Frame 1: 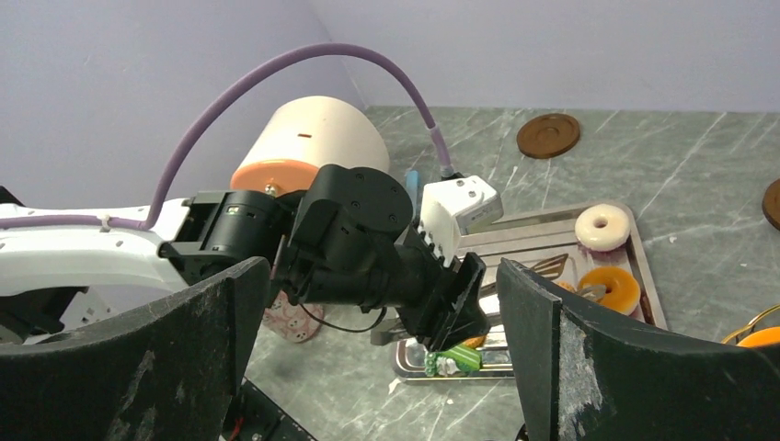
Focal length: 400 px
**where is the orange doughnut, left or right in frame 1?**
right

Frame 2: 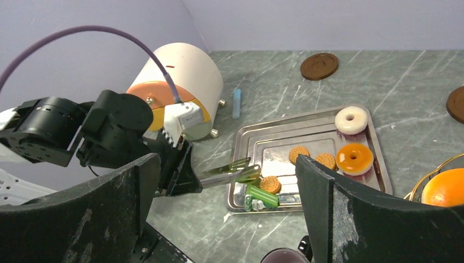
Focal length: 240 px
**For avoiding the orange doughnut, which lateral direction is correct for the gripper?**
left

